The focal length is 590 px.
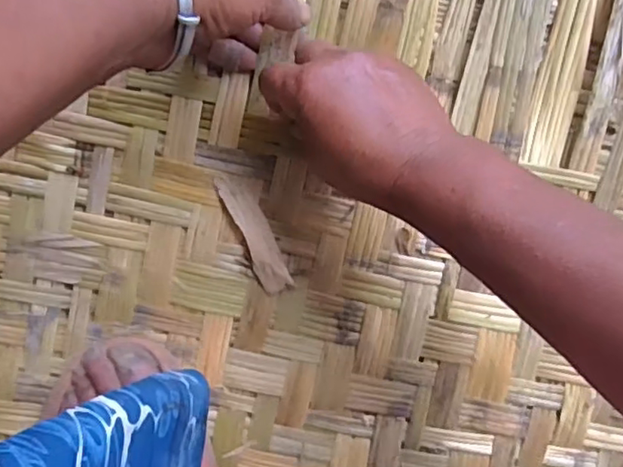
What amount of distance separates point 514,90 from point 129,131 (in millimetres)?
254

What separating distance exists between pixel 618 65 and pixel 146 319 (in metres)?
0.360

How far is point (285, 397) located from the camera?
0.417m

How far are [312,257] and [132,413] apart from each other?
0.193 m

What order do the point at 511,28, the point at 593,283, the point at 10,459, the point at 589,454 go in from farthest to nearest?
the point at 589,454 > the point at 511,28 > the point at 593,283 > the point at 10,459

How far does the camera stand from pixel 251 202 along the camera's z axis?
15.82 inches

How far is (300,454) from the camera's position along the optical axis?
420mm

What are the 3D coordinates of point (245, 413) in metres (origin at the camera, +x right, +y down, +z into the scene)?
(-0.046, 0.129, 0.422)

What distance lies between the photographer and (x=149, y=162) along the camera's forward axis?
396mm

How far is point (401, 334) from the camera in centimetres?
41.2

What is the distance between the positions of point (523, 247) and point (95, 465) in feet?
0.604

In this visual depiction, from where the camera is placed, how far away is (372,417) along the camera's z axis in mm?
417

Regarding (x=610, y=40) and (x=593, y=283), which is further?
(x=610, y=40)

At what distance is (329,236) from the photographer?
1.331 ft

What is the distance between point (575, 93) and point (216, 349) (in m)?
0.303

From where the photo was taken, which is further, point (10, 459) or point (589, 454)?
point (589, 454)

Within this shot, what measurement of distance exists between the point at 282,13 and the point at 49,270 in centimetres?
23.0

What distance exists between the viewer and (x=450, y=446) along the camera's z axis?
0.421m

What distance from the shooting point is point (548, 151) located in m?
0.396

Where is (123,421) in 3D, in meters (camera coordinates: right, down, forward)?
(-0.071, 0.072, 0.227)

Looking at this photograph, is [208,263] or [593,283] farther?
[208,263]

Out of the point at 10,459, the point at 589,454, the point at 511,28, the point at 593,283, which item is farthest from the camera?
the point at 589,454

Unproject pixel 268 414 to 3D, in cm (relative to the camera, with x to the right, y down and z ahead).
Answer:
(-3.0, 12.9, 41.9)
